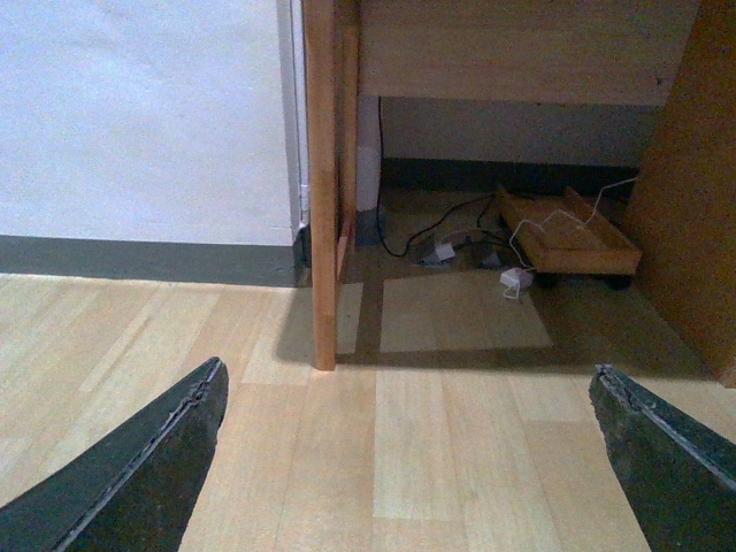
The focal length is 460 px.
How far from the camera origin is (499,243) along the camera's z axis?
1301 millimetres

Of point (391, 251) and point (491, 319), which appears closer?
point (491, 319)

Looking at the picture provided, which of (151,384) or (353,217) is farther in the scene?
(353,217)

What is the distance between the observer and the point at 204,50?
919mm

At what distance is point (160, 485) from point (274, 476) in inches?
25.07

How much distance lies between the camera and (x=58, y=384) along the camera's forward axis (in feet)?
2.646

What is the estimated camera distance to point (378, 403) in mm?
779

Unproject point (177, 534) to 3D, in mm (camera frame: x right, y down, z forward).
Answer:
(-34, 45, 82)

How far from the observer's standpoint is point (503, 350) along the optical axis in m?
0.907

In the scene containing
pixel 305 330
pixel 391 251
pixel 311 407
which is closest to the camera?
pixel 311 407

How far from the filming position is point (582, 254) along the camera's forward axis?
1072mm

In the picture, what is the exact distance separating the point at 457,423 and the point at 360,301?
0.383 m

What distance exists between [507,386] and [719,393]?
0.377 metres

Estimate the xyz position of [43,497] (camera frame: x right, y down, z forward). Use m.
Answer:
(-0.044, 0.029, 0.062)

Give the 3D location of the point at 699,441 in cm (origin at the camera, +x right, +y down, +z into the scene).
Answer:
(5.4, 2.6, 7.4)

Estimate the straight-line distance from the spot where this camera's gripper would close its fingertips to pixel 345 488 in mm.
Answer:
601

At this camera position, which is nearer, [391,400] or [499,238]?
[391,400]

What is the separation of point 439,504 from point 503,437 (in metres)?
0.162

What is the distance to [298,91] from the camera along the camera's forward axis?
974 mm

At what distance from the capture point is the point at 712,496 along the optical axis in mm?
70

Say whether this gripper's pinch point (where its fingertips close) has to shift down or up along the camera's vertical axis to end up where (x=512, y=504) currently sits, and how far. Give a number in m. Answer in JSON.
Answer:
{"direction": "down", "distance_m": 0.279}

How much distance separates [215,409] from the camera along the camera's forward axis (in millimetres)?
92

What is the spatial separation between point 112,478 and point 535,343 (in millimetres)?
945

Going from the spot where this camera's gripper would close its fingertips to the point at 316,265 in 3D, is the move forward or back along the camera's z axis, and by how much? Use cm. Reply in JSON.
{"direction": "forward", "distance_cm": 63.8}

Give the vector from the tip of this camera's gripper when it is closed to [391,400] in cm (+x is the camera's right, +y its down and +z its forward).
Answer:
(3.2, 18.0, 68.1)

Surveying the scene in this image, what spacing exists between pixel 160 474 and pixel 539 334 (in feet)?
3.164

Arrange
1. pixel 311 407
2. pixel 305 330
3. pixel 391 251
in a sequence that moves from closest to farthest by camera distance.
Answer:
pixel 311 407 < pixel 305 330 < pixel 391 251
